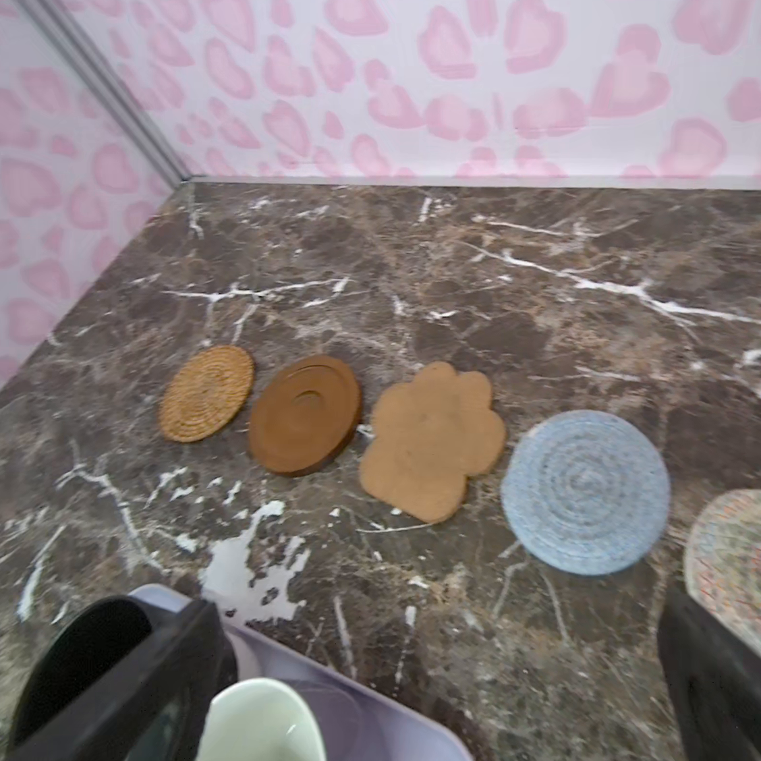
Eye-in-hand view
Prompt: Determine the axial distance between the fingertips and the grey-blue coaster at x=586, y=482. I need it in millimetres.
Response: Along where the gripper points, the separation between its tips and the grey-blue coaster at x=586, y=482 is 179 mm.

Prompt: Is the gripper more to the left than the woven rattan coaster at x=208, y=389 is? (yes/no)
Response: no

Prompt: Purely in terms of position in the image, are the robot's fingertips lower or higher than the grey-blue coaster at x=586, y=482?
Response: The robot's fingertips are lower in the image.

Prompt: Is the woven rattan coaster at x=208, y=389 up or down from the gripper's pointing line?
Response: In gripper coordinates, the vertical direction toward the woven rattan coaster at x=208, y=389 is down.

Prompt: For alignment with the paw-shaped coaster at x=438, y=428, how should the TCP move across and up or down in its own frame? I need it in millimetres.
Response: The in-plane displacement from the gripper axis to the paw-shaped coaster at x=438, y=428 amounts to 5 mm right and 120 mm down.

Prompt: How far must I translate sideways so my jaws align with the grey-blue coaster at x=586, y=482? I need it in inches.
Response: The off-center distance of the grey-blue coaster at x=586, y=482 from the gripper centerline is 4.1 in right.

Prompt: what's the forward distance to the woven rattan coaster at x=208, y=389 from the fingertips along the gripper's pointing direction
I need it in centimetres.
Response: Moving straight along its axis, the tool tip reaches the level of the woven rattan coaster at x=208, y=389 after 34.6 cm.

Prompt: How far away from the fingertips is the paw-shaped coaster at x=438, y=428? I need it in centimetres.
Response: The straight-line distance between the gripper tips and the paw-shaped coaster at x=438, y=428 is 26.9 cm.

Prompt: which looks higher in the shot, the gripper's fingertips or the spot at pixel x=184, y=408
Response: The spot at pixel x=184, y=408 is higher in the shot.

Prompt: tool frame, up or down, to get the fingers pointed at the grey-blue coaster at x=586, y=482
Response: To aim directly at the grey-blue coaster at x=586, y=482, the end effector must shift, in its own frame, down.

